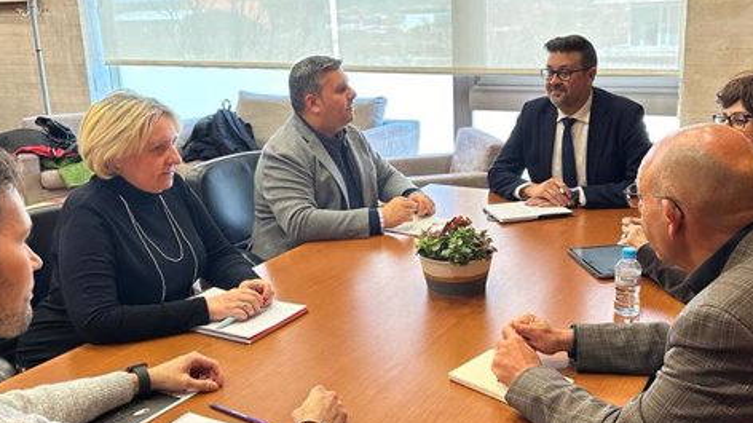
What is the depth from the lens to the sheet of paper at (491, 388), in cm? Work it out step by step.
Edge pixels: (448, 377), (569, 364)
True size parallel to the image plane: about 23.3 cm
Apparent size = sqrt((569 - 448)^2 + (377 - 364)^2) = 122 px
Focal length: about 730 px
Distance = focal length * true size / apparent size = 730 * 23.3 / 122 = 139.4 cm
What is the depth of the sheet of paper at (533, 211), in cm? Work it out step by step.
Edge pixels: (486, 217), (571, 210)
True size parallel to the image plane: about 29.6 cm
Apparent size = sqrt((571 - 486)^2 + (217 - 210)^2) = 85 px
Distance = focal length * true size / apparent size = 730 * 29.6 / 85 = 254.2 cm
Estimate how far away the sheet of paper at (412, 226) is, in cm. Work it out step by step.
Edge pixels: (384, 233), (447, 219)
True size parallel to the image plane: about 21.4 cm
Apparent size = sqrt((447 - 384)^2 + (233 - 219)^2) = 65 px
Distance = focal length * true size / apparent size = 730 * 21.4 / 65 = 240.3 cm
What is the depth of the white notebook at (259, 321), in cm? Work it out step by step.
Edge pixels: (202, 294), (306, 312)
True size parallel to the image plane: about 23.9 cm
Apparent size = sqrt((306 - 202)^2 + (312 - 294)^2) = 106 px
Distance = focal length * true size / apparent size = 730 * 23.9 / 106 = 164.6 cm
